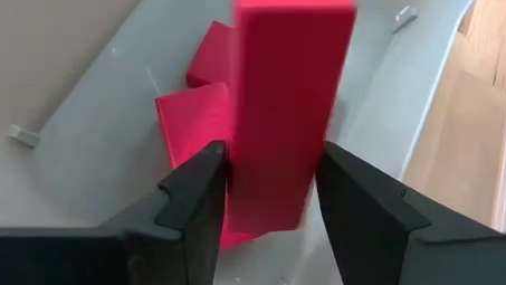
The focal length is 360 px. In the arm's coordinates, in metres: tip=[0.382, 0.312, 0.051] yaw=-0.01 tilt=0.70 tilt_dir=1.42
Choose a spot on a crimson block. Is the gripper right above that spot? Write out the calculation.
Crimson block: pixel (287, 104)
Where the gripper would land: (277, 159)
Gap right in the picture: about -0.004 m
Gap up in the picture: about 0.008 m
Picture right, in the arm's axes = (cos(yaw), sin(yaw)) = (cos(-0.01), sin(-0.01)) = (1.000, -0.010)
Picture up, in the arm's axes = (-sin(yaw), cos(yaw)) = (0.010, 1.000)
Move = gap right * picture right + gap up * picture up = -0.004 * (1.000, -0.010) + 0.008 * (0.010, 1.000) = (-0.004, 0.008) m
New position = tip + move = (0.382, 0.312) + (-0.004, 0.008) = (0.378, 0.320) m
Length of the move = sqrt((-0.004)^2 + 0.008^2) = 0.009 m
Lined up (within 0.02 m)? 0.009 < 0.02, so yes
